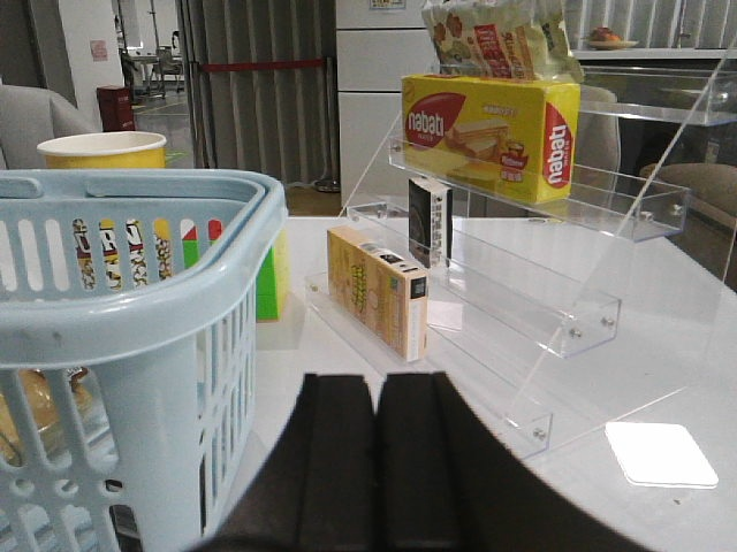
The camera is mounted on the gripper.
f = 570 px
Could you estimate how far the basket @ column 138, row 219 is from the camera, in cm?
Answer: The camera is 40.0 centimetres from the basket @ column 138, row 219.
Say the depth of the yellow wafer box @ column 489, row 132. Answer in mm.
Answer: I'd estimate 479 millimetres.
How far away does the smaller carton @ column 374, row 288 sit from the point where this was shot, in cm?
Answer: Close to 52.2 centimetres.
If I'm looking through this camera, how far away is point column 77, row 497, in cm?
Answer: It's 25.2 centimetres away.
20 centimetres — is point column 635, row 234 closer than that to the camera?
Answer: Nope
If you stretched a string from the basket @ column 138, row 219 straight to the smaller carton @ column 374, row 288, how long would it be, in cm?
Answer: 21.4 centimetres or so.
